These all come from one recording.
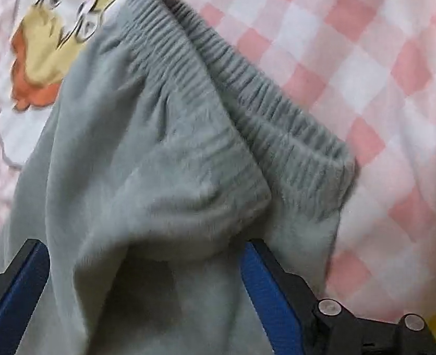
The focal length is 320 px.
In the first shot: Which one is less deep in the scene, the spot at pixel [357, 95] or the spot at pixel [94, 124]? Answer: the spot at pixel [357, 95]
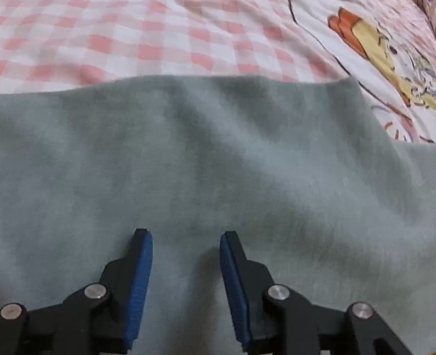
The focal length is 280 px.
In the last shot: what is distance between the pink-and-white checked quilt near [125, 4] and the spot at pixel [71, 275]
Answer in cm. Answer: 21.9 cm
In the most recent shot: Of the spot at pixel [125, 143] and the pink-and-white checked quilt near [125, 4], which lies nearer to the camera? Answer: the spot at pixel [125, 143]
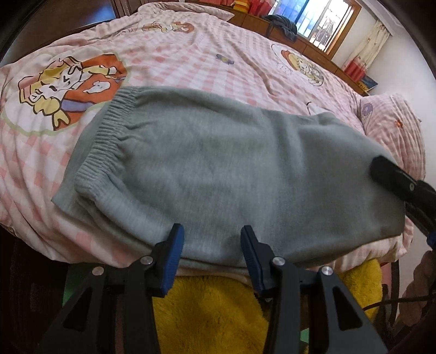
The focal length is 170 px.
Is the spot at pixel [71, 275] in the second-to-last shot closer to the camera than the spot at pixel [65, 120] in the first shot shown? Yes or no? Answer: yes
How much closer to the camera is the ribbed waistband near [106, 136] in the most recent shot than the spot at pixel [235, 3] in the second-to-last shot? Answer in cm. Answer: 12.7 cm
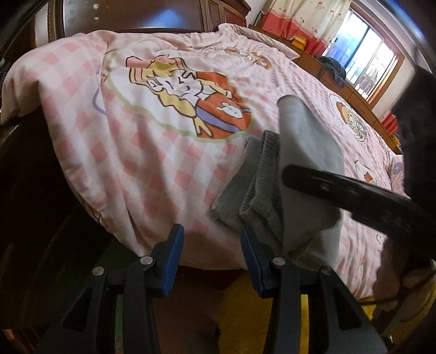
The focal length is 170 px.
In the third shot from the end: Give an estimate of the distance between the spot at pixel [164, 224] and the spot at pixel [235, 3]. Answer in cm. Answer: 23.2 cm
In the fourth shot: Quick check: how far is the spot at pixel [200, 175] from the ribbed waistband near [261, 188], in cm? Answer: 6.4 cm
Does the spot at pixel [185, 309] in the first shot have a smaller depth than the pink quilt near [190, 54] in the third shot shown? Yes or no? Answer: yes
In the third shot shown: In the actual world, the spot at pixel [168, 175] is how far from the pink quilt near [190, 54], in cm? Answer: 36.2 cm
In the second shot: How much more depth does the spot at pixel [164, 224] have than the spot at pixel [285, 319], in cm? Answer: 5.5 cm
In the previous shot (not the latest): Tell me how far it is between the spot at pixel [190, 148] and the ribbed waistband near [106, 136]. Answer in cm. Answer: 7.5 cm
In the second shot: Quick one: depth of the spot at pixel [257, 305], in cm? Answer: 7.9 cm
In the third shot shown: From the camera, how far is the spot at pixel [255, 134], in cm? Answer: 16.0 cm
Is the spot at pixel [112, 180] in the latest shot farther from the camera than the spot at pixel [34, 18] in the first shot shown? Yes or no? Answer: no
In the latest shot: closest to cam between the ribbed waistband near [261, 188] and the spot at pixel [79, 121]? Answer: the spot at pixel [79, 121]
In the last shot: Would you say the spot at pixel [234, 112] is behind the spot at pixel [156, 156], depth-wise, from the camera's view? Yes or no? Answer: yes
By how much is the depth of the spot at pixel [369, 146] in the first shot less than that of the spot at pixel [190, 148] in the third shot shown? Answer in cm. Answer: 2.5 cm
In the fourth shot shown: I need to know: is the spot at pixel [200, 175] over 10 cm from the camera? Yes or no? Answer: yes
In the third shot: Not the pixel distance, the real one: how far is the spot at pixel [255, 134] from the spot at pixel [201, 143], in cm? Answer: 6.0 cm
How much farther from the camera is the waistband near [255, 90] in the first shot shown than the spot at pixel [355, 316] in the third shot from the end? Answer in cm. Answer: 6.5 cm
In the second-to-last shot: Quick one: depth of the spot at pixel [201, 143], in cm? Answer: 14.0 cm
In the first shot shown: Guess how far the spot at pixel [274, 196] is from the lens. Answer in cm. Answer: 12.4 cm
